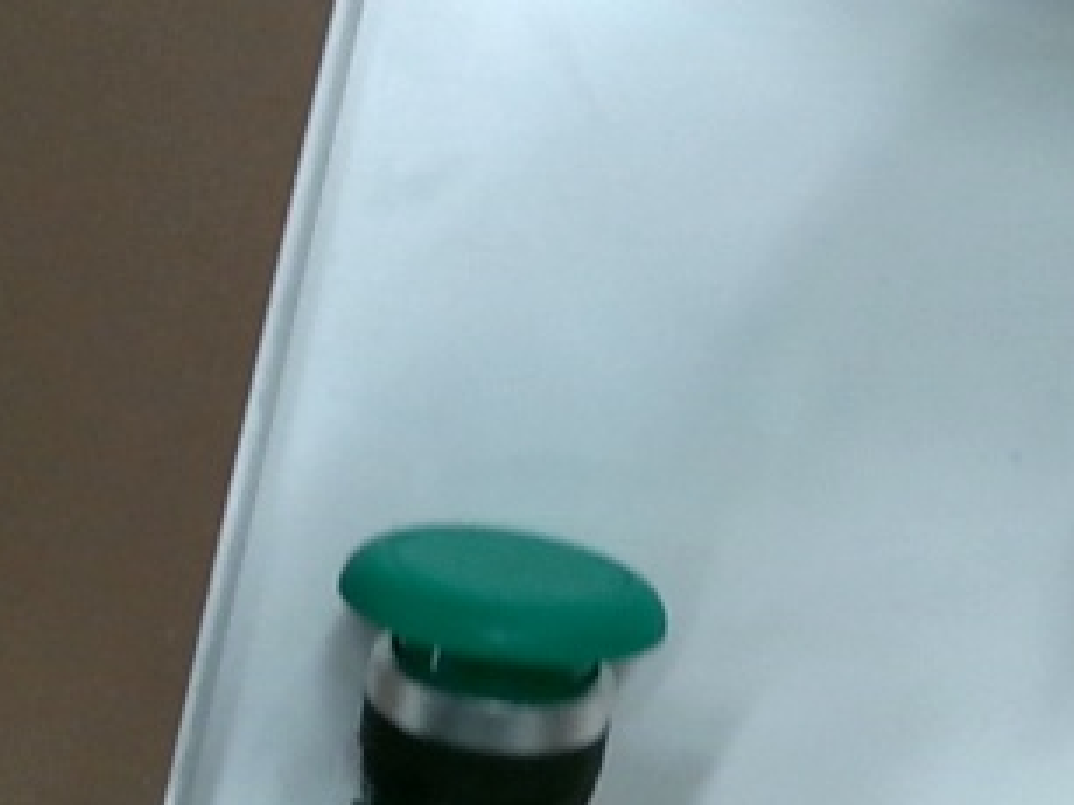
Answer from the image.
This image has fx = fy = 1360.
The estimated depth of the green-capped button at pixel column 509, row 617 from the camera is 14.8 cm.
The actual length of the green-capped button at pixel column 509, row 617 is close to 3.7 cm.
